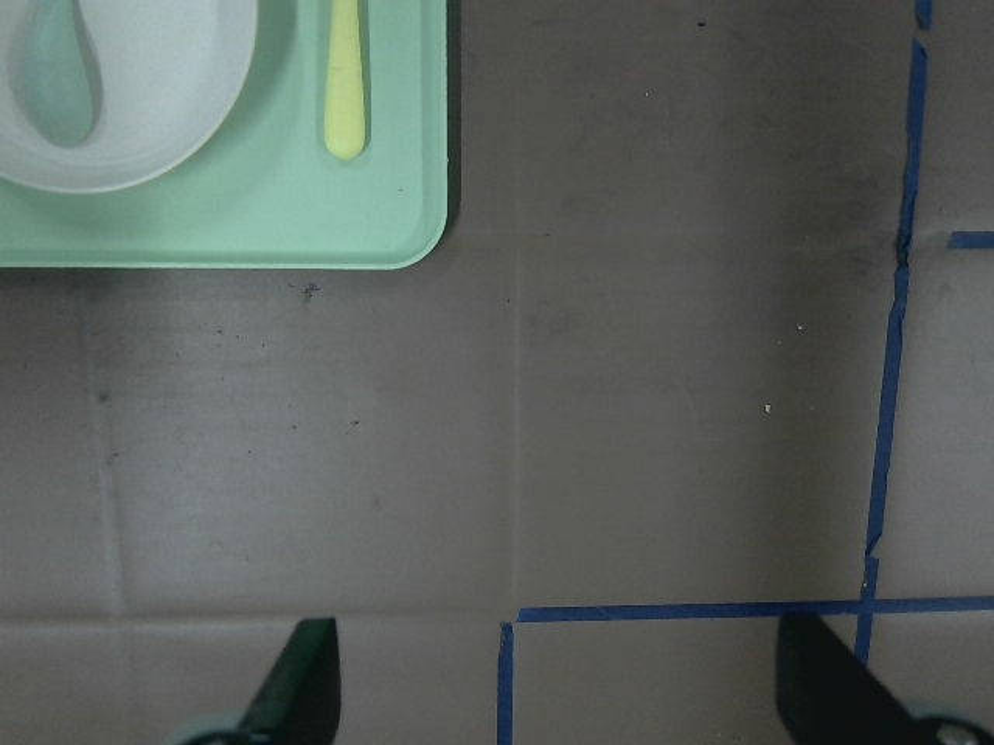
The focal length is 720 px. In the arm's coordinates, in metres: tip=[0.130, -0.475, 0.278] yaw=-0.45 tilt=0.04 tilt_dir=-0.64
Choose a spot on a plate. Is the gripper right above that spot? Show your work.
Plate: at (157, 93)
Going straight down, the gripper lands at: (503, 413)
Offset right in the picture: about -0.188 m
Offset up in the picture: about 0.186 m
Picture right, in the arm's axes = (cos(yaw), sin(yaw)) = (cos(-0.45), sin(-0.45)) = (0.900, -0.435)
Picture up, in the arm's axes = (-sin(yaw), cos(yaw)) = (0.435, 0.900)
Move = offset right * picture right + offset up * picture up = -0.188 * (0.900, -0.435) + 0.186 * (0.435, 0.900) = (-0.088, 0.249) m
Target = tip + move = (0.130, -0.475) + (-0.088, 0.249) = (0.042, -0.226) m
Distance to move = sqrt((-0.088)^2 + 0.249^2) = 0.264 m
Lined up (within 0.02 m)? 0.264 >= 0.02, so no
